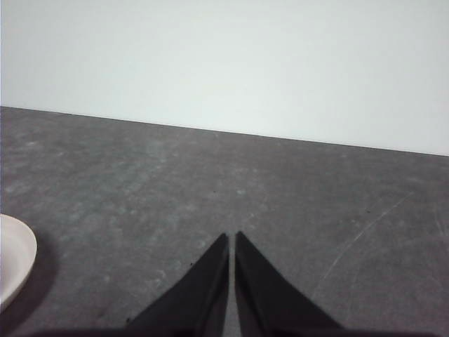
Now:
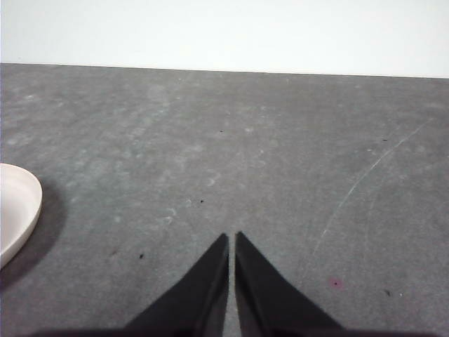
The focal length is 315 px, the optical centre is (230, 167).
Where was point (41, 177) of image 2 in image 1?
[35, 229]
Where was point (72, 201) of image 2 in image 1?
[64, 257]
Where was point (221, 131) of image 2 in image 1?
[214, 192]
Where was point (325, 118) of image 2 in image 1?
[313, 185]
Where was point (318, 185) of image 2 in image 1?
[304, 254]
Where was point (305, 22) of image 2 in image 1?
[297, 95]
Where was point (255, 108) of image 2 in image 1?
[247, 170]
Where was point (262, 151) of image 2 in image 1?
[252, 215]
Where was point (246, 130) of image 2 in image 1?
[238, 192]
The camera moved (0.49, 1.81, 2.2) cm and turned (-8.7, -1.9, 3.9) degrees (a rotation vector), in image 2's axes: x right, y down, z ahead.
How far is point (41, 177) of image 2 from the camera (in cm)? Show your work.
In image 1: (35, 229)
Lens distortion: small
With the camera's turn undone = (35, 229) rotated by (8.7, 1.9, -3.9) degrees = (56, 192)
Disparity in x = 56 - 41 = 15 px
Pixels from centre = 56 - 230 = -174 px
Depth = (focal length × move right - pixels from centre × move ahead) / disparity = (315 × 0.49 - (-174) × 2.2) / 15 = (154.35 - (-382.8)) / 15 = 537.15 / 15 = 35.8 cm
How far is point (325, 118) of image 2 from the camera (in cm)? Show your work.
In image 1: (313, 185)
Lens distortion: small
With the camera's turn undone = (313, 185) rotated by (8.7, 1.9, -3.9) degrees = (324, 131)
Disparity in y = 131 - 118 = 13 px
Pixels from centre = 131 - 167 = -36 px
Depth = (focal length × move down - pixels from centre × move ahead) / disparity = (315 × 1.81 - (-36) × 2.2) / 13 = (570.15 - (-79.2)) / 13 = 649.35 / 13 = 50.0 cm
